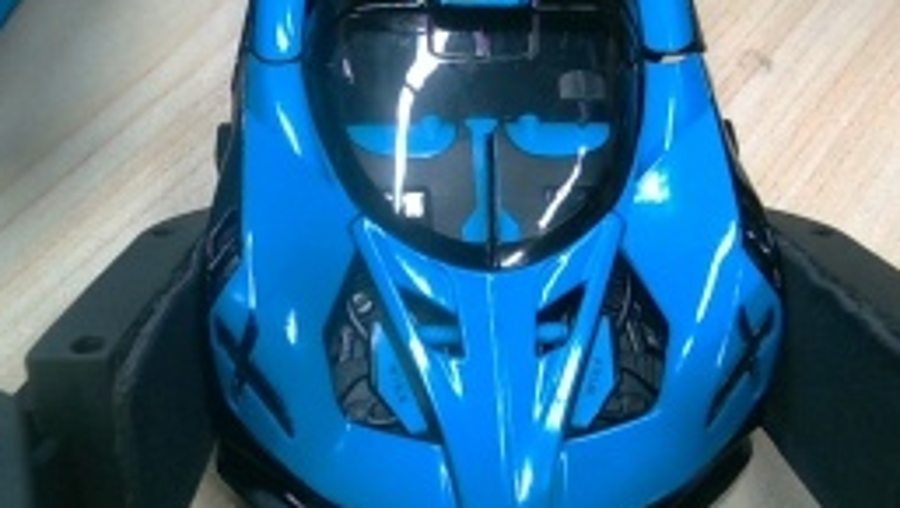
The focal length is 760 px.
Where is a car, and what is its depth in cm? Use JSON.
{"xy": [495, 264], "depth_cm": 8.9}
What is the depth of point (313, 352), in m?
0.084
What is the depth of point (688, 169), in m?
0.094
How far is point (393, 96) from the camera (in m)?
0.096
